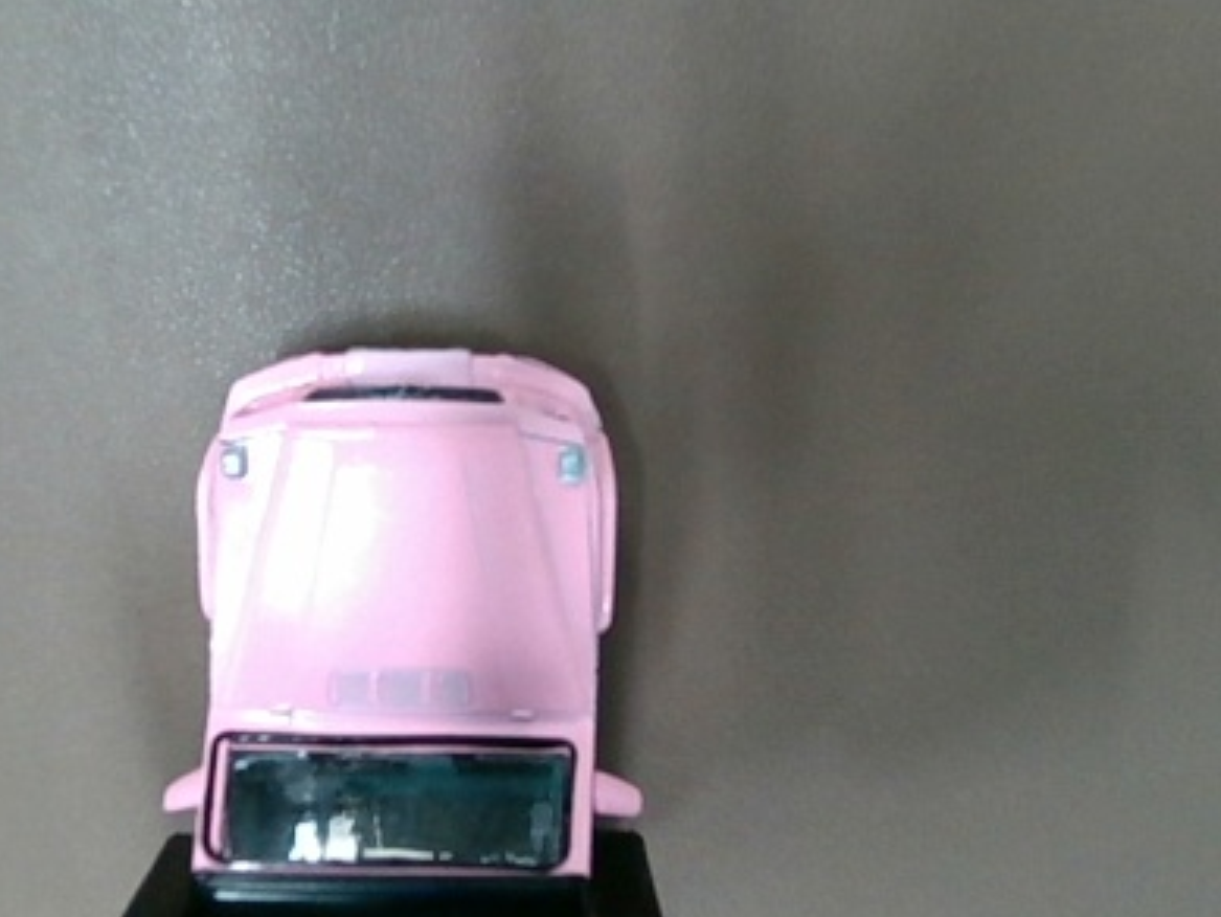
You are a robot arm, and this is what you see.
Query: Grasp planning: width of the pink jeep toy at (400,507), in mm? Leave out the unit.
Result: 47
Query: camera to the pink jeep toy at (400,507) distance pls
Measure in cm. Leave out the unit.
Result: 13.7
